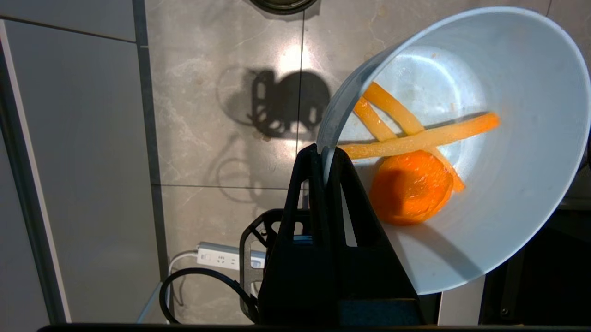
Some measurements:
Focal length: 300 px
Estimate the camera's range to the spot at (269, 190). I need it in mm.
Roughly 853 millimeters.
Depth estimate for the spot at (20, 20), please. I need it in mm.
Roughly 345 millimeters.
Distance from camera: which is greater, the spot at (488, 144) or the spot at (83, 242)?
The spot at (83, 242).
